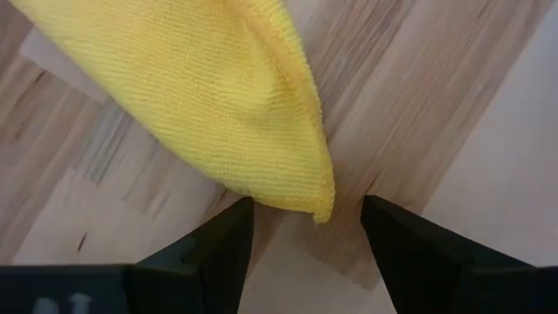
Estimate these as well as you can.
Input: What's the left-right separation from the fingertips to the yellow towel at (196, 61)?
Output: 4.1cm left
Input: In this picture, how far from the camera is the yellow towel?
Output: 10.1cm
Input: In the gripper's camera frame: up or down to point at the yellow towel?
Output: up
